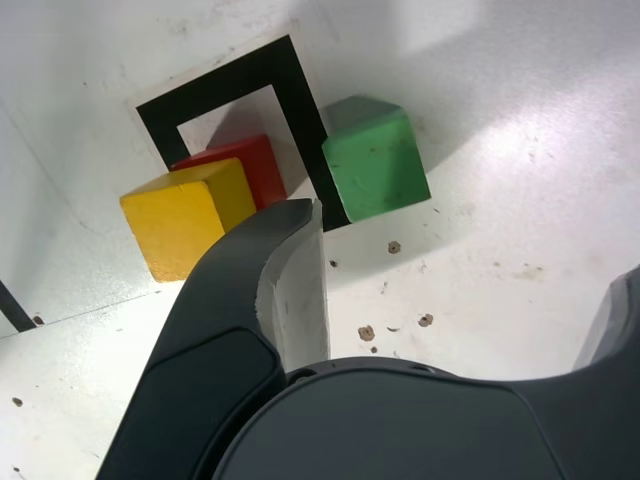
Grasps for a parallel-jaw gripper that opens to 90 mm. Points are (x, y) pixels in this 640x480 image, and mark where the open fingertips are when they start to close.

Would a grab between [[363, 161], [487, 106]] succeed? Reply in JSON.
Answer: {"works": false, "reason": "finger_hits_object"}

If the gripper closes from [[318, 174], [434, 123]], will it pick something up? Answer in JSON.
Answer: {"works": true}

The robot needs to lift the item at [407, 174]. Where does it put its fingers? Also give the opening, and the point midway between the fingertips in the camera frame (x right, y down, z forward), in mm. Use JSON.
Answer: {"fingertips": [[321, 177], [437, 139]], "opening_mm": 63, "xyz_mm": [31, -42, 204]}

